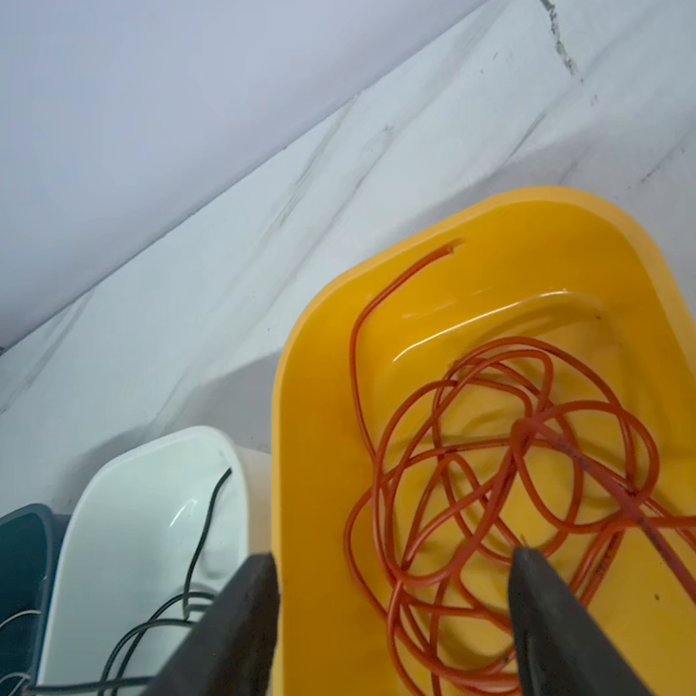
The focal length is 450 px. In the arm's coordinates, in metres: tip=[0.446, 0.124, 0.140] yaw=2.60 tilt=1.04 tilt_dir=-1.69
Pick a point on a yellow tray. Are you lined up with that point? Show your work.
Yellow tray: pixel (554, 271)
Where the gripper would land if lowered vertically: (553, 556)
Offset right in the image ≈ 0.025 m
Offset up in the image ≈ 0.104 m
Image right, in the arm's axes = (cos(yaw), sin(yaw)) = (cos(2.60), sin(2.60)) = (-0.857, 0.516)
Image up, in the arm's axes = (-sin(yaw), cos(yaw)) = (-0.516, -0.857)
Move = offset right * image right + offset up * image up = 0.025 * (-0.857, 0.516) + 0.104 * (-0.516, -0.857) = (-0.075, -0.076) m
Target = tip + move = (0.446, 0.124) + (-0.075, -0.076) = (0.371, 0.048) m
Distance to move = sqrt((-0.075)^2 + (-0.076)^2) = 0.107 m
Lined up (within 0.02 m)? 0.107 >= 0.02, so no
